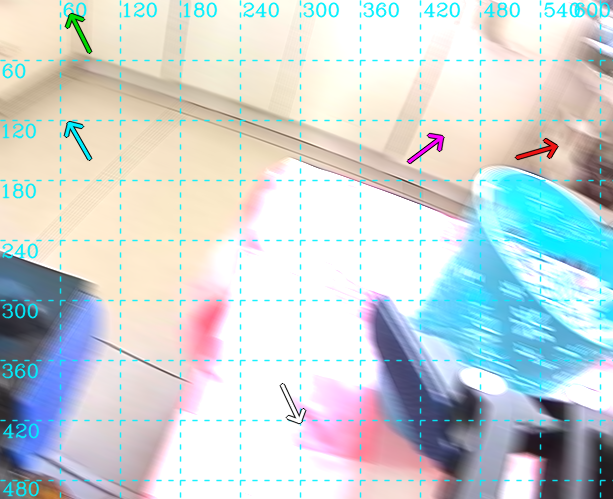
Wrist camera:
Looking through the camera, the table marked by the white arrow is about 24.7 cm away.
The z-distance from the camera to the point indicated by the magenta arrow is 111.8 cm.
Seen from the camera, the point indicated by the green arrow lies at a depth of 97.9 cm.
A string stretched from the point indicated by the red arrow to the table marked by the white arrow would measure 99.7 cm.
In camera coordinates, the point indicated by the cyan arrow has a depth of 99.0 cm.
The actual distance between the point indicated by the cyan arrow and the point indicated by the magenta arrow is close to 109.0 cm.
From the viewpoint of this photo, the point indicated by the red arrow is 90.4 cm away.
